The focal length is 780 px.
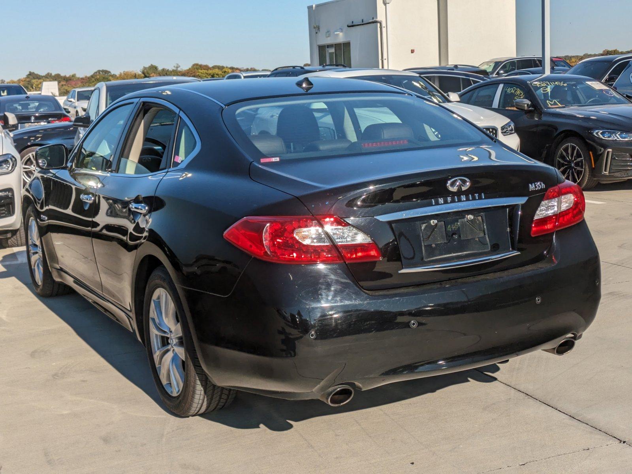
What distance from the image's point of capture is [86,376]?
4.33m

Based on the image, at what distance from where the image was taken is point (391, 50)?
37438 mm

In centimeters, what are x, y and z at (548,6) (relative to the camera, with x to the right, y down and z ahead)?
(469, -465, 1571)

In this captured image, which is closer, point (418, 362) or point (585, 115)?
point (418, 362)

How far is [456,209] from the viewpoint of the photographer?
310cm

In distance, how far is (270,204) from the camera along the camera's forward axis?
10.0ft

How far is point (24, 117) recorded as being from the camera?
49.0ft

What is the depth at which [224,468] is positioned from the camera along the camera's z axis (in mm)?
3234

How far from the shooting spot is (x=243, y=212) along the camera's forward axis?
3.13 metres

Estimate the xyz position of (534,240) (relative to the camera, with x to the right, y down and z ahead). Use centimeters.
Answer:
(94, 1, 332)

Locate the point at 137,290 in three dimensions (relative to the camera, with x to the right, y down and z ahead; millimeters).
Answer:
(-902, 270, 3922)

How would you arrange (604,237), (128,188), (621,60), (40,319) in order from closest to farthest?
(128,188) → (40,319) → (604,237) → (621,60)

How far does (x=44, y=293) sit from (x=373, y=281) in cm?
380

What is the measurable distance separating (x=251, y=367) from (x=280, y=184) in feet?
2.45

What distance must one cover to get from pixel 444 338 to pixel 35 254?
156 inches

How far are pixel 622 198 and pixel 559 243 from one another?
6519 mm

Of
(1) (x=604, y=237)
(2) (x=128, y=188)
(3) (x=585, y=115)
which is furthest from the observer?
(3) (x=585, y=115)

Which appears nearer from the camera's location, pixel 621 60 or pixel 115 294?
pixel 115 294

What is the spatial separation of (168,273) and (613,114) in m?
7.91

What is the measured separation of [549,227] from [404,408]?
1105 mm

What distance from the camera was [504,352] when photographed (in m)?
3.27

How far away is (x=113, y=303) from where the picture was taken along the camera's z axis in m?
4.39

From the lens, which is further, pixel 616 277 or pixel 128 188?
pixel 616 277
